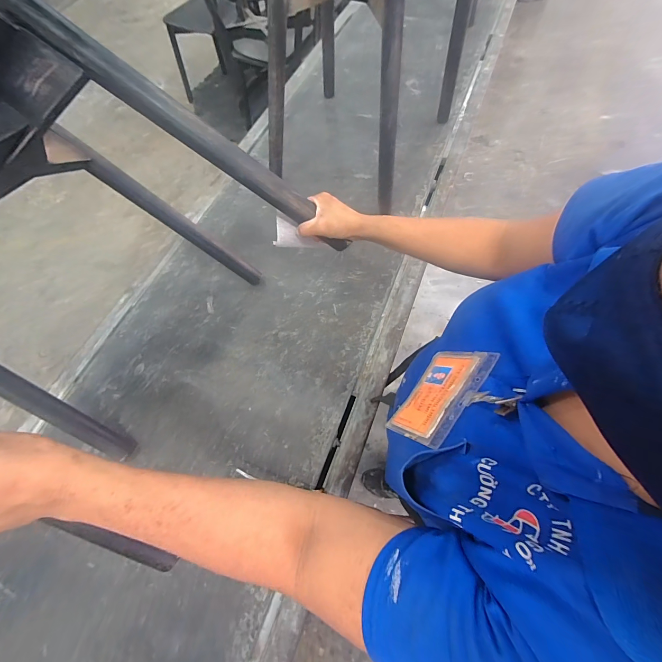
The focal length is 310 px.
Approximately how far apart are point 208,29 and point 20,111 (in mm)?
2463

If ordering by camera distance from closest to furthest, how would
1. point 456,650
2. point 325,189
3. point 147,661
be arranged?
1. point 456,650
2. point 147,661
3. point 325,189

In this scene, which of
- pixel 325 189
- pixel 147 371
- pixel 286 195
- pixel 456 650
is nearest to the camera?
pixel 456 650

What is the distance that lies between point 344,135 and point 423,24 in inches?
31.83

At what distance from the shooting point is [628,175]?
265 mm

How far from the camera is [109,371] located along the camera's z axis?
74.2 centimetres

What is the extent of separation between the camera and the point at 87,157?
0.55 meters

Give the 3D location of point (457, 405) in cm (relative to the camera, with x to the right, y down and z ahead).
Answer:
(10.6, 6.3, 26.3)

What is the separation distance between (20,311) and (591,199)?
240.3 cm

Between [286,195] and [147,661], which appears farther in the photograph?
[147,661]

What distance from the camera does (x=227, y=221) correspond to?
916 millimetres

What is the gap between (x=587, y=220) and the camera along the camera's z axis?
274 millimetres

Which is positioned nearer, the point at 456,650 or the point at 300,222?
the point at 456,650

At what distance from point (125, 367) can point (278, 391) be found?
1.227 ft

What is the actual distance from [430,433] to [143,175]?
2.47m

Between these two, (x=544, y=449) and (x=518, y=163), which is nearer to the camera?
(x=544, y=449)

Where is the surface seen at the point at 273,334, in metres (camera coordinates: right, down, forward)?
(-0.141, 0.008, 0.764)

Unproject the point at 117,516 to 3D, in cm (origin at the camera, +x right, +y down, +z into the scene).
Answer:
(-16.1, 14.0, 23.7)

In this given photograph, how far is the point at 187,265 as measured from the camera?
2.813ft

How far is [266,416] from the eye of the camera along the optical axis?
0.68 metres

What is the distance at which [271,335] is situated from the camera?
0.76 metres

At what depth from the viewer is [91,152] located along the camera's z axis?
22.11 inches

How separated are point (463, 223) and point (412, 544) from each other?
381 mm
